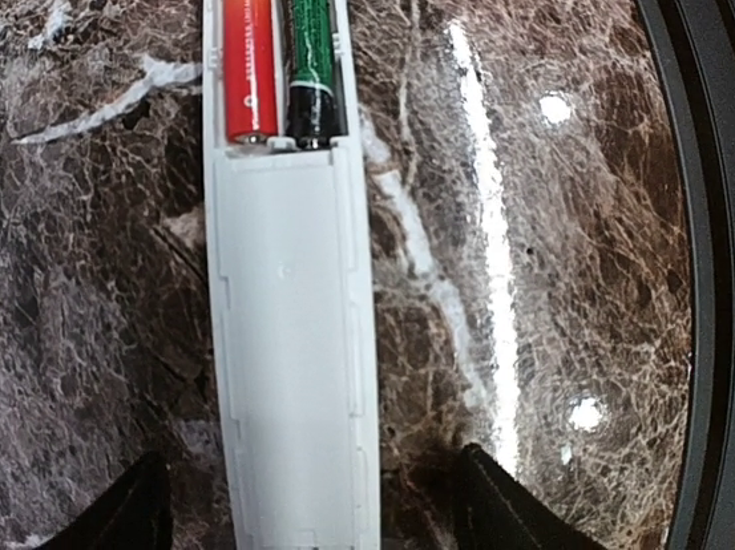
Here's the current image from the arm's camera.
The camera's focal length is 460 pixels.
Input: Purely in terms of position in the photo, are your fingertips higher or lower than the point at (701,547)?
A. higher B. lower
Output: A
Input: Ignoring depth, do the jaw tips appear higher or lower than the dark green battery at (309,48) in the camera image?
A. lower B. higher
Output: A
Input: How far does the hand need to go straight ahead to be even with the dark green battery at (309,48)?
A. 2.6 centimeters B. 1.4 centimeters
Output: A
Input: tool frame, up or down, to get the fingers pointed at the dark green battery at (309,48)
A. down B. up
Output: B
